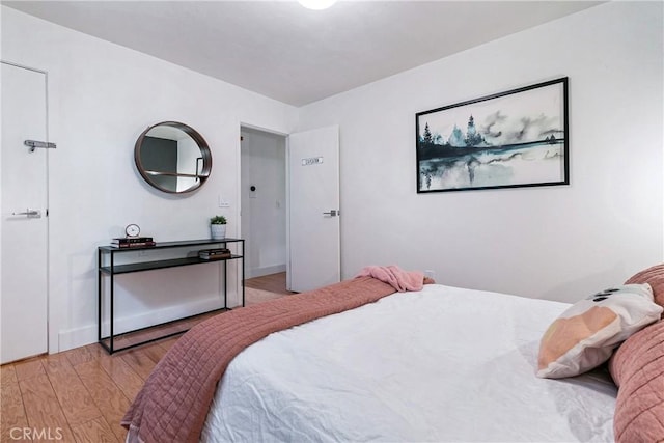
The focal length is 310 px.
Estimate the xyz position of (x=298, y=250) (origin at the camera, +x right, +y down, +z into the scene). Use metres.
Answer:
(-0.43, 0.37, 3.97)

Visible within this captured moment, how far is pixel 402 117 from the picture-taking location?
10.3 feet

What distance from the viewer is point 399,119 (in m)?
3.17

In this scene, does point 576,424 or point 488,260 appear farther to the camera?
point 488,260

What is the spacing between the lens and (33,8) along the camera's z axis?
2.12m

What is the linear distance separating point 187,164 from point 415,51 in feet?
7.76

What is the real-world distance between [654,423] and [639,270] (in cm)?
214

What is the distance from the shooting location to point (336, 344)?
3.46 ft

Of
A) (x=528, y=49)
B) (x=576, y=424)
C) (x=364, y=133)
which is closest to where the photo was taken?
(x=576, y=424)

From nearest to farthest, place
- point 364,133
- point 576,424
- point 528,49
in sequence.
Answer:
point 576,424
point 528,49
point 364,133

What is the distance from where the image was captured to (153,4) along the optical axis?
82.0 inches

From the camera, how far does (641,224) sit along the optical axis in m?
2.04

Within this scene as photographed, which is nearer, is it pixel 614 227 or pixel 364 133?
pixel 614 227

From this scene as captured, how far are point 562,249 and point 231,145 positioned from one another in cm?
320

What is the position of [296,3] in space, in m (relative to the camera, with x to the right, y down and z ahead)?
(-0.24, -1.46, 2.06)

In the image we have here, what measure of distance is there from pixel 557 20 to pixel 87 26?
3512mm

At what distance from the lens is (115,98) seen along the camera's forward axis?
2.58 meters

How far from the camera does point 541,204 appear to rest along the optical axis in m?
2.39

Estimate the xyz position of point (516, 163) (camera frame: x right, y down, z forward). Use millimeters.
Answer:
(1475, -465, 2473)

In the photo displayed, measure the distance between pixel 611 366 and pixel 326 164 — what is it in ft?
10.4

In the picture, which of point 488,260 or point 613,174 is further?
point 488,260

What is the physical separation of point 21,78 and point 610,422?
3.47 meters

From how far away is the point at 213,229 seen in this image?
10.3ft
